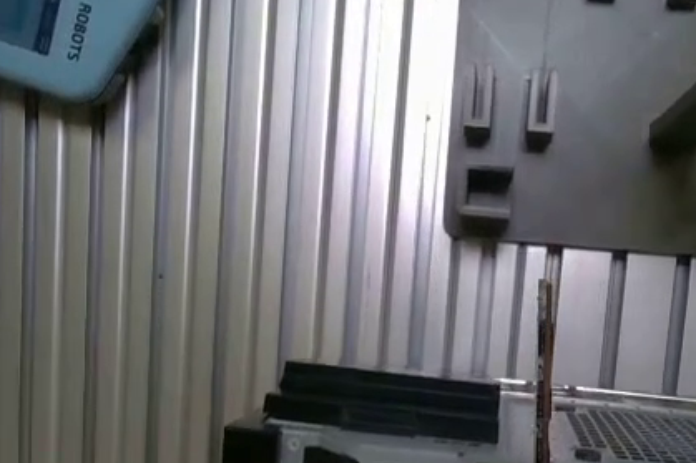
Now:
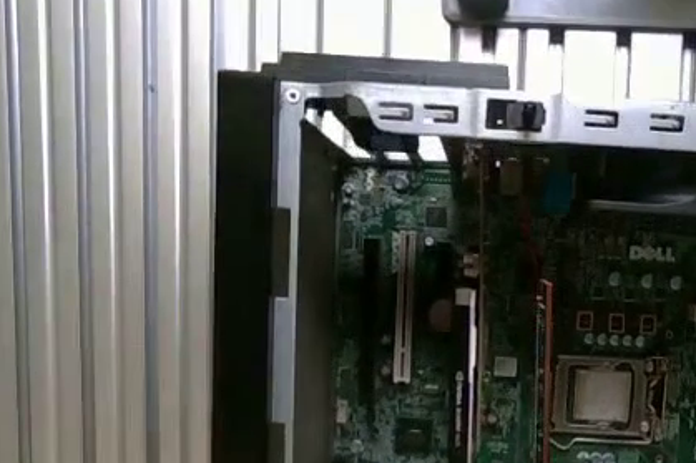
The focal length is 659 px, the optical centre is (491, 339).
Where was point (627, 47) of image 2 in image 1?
[622, 262]
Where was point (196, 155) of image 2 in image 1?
[199, 348]
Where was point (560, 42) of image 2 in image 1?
[558, 255]
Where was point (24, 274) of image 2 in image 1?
[26, 449]
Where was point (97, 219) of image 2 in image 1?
[100, 403]
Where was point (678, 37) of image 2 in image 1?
[672, 258]
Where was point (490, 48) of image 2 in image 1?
[490, 259]
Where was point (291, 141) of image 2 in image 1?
out of view
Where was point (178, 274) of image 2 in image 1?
[176, 460]
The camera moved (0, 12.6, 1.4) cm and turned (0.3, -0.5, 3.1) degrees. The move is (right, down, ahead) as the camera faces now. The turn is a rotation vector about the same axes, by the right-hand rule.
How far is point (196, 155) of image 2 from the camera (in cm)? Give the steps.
Same point in image 1: (199, 348)
Lens distortion: small
Without the rotation = (199, 348) rotated by (-0.3, 0.5, -3.1) degrees = (207, 367)
Shift in y = 367 - 155 = 212 px
Pixels from centre = 367 - 339 = 28 px
Depth = (focal length * move down - pixels from centre * move ahead) / shift = (659 * 12.6 - 28 * 1.4) / 212 = (8303.4 - 39.2) / 212 = 8264.2 / 212 = 39.0 cm
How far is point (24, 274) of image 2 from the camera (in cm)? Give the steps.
Same point in image 1: (26, 449)
Lens distortion: small
Without the rotation = (26, 449) rotated by (-0.3, 0.5, -3.1) degrees = (41, 477)
Shift in y = 477 - 274 = 203 px
Pixels from centre = 477 - 339 = 138 px
Depth = (focal length * move down - pixels from centre * move ahead) / shift = (659 * 12.6 - 138 * 1.4) / 203 = (8303.4 - 193.2) / 203 = 8110.2 / 203 = 40.0 cm
